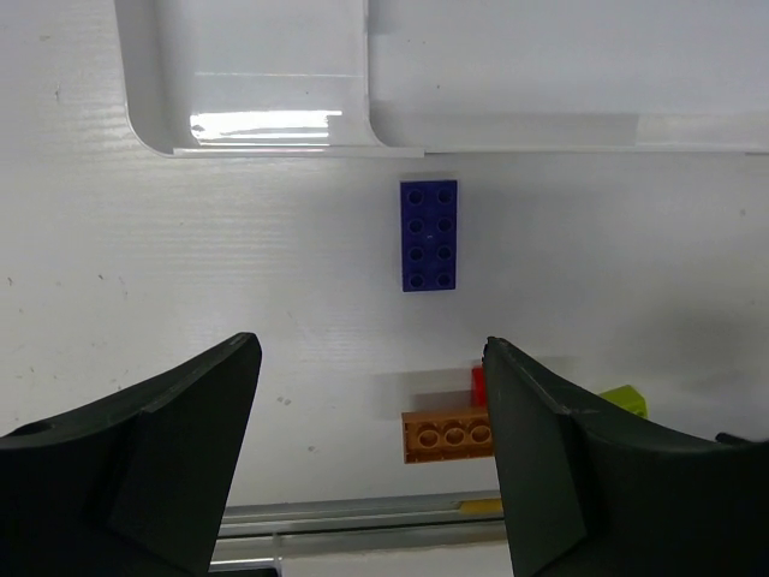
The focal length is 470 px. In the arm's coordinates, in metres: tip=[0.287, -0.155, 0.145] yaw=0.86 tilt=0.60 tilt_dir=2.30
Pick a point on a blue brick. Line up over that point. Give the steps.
Blue brick: at (428, 203)
Where the gripper would land: (355, 256)
Offset right in the image ≈ 0.040 m
Offset up in the image ≈ 0.032 m
Image right, in the arm's axes = (cos(yaw), sin(yaw)) = (cos(0.86), sin(0.86)) = (0.652, 0.758)
Image up, in the arm's axes = (-sin(yaw), cos(yaw)) = (-0.758, 0.652)
Move = offset right × image right + offset up × image up = 0.040 × (0.652, 0.758) + 0.032 × (-0.758, 0.652) = (0.002, 0.051) m
New position = tip + move = (0.287, -0.155) + (0.002, 0.051) = (0.289, -0.104) m
Length of the move = √(0.002² + 0.051²) = 0.051 m
Lined up before the move (within 0.02 m)? 0.051 ≥ 0.02, so no
